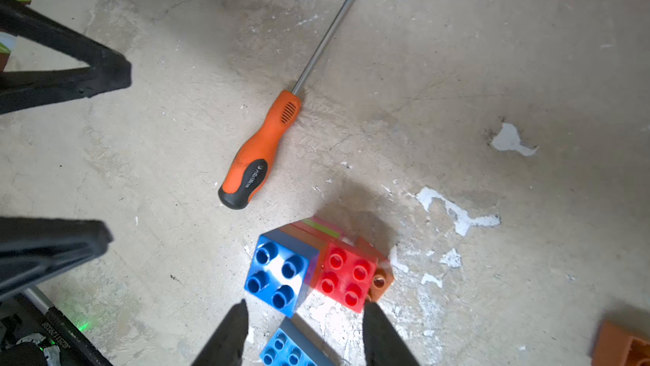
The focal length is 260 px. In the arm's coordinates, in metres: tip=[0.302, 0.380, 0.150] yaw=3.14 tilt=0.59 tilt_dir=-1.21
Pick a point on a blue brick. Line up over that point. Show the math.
Blue brick: at (300, 365)
Spot straight below the gripper: (331, 265)
Gap right in the image: about -0.032 m
Gap up in the image: about -0.089 m
Image right, in the arm's axes = (cos(yaw), sin(yaw)) = (cos(3.14), sin(3.14)) = (-1.000, 0.002)
Image up, in the arm's axes = (-sin(yaw), cos(yaw)) = (-0.002, -1.000)
Move = gap right * image right + gap up * image up = -0.032 * (-1.000, 0.002) + (-0.089) * (-0.002, -1.000) = (0.032, 0.089) m
Goal = tip + move = (0.302, 0.380) + (0.032, 0.089) = (0.334, 0.469) m
Distance to move = sqrt(0.032^2 + 0.089^2) = 0.095 m
Lined up to begin with (within 0.02 m)? 0.095 >= 0.02, so no
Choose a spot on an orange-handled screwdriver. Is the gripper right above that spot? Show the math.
Orange-handled screwdriver: at (251, 165)
Spot straight below the gripper: (331, 265)
Gap right in the image: about -0.071 m
Gap up in the image: about 0.065 m
Image right, in the arm's axes = (cos(yaw), sin(yaw)) = (cos(3.14), sin(3.14)) = (-1.000, 0.002)
Image up, in the arm's axes = (-sin(yaw), cos(yaw)) = (-0.002, -1.000)
Move = gap right * image right + gap up * image up = -0.071 * (-1.000, 0.002) + 0.065 * (-0.002, -1.000) = (0.071, -0.065) m
Goal = tip + move = (0.302, 0.380) + (0.071, -0.065) = (0.373, 0.315) m
Distance to move = sqrt(0.071^2 + (-0.065)^2) = 0.096 m
Lined up (within 0.02 m)? 0.096 >= 0.02, so no
